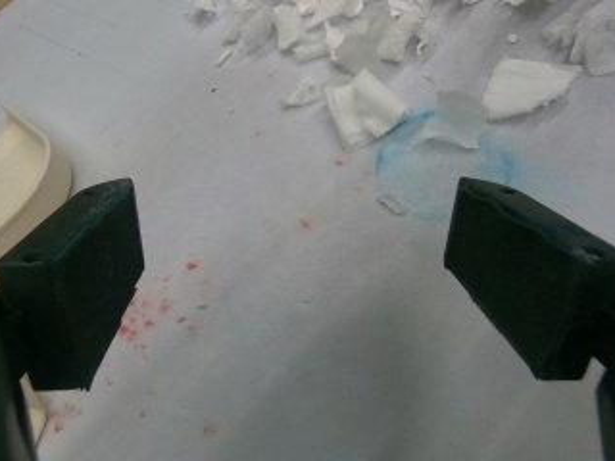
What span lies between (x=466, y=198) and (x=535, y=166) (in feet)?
0.20

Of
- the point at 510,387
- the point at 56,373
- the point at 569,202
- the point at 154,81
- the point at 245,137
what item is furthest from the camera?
the point at 154,81

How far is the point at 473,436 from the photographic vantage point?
4.37 inches

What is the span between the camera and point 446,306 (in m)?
0.13

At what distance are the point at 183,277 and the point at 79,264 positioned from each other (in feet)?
0.27

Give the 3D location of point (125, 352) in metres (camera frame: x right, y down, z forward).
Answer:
(-0.066, 0.044, 0.146)

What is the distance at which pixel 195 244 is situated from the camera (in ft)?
0.53

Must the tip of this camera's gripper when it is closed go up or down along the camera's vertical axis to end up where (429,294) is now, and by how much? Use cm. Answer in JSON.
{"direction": "down", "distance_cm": 2.4}

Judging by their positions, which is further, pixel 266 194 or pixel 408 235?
pixel 266 194

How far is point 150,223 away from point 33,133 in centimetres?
8.9

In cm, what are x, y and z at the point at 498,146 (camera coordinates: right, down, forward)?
(6.7, -2.9, 15.2)

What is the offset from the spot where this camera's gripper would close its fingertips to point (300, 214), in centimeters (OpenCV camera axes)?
(0.1, -0.2, 5.0)

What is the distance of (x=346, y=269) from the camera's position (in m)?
0.14

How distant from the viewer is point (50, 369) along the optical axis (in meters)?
0.07

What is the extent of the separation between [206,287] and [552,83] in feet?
0.48

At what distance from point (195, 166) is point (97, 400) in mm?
102

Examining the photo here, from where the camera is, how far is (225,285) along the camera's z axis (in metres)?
0.15

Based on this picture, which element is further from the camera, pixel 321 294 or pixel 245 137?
pixel 245 137

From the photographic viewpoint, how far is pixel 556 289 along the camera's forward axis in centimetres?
7.7

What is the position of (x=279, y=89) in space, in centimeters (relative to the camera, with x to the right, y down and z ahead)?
(-1.3, -6.6, 19.5)

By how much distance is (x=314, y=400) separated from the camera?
124mm

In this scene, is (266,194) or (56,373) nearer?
(56,373)

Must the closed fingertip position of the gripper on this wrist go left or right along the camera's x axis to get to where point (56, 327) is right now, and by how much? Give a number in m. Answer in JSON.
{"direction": "left", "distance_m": 0.039}

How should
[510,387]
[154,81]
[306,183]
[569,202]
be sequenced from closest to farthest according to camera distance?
[510,387], [569,202], [306,183], [154,81]

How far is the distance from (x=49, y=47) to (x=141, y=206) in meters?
0.19

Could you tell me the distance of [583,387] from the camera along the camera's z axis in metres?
0.11

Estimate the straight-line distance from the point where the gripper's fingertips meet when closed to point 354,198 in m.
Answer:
0.05
